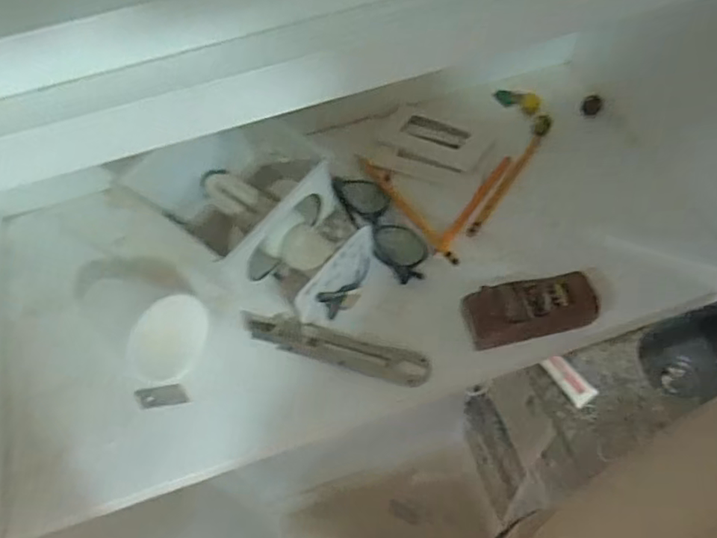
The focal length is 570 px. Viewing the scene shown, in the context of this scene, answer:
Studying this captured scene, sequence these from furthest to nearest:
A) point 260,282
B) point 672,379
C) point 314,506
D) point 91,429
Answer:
point 314,506, point 672,379, point 260,282, point 91,429

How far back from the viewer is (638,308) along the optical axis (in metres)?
0.496

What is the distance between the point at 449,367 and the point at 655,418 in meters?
0.787

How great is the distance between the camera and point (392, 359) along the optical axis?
0.494 m

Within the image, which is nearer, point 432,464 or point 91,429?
point 91,429

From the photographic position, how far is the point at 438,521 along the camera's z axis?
190.3 centimetres

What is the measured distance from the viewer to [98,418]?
0.479 m

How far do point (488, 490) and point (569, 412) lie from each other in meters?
0.896

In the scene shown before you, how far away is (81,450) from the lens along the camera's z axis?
465mm

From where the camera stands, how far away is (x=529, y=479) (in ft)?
4.520

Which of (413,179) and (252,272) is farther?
(413,179)

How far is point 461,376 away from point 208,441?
8.64 inches

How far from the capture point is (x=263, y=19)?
7.42 inches

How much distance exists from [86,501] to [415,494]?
1.670 m

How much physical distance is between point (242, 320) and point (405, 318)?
14.9cm

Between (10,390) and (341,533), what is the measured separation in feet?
5.239

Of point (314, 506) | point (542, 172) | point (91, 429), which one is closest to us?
point (91, 429)

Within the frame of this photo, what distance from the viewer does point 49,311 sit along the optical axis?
1.790 feet

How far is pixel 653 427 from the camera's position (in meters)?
1.070

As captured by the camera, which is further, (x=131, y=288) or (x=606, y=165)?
(x=606, y=165)

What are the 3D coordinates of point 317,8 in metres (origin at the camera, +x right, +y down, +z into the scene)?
(-0.013, -0.086, 0.192)

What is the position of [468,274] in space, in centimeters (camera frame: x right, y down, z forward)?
(10.3, 0.5, 53.7)

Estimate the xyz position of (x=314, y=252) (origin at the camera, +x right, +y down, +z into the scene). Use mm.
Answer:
(-38, -14, 490)
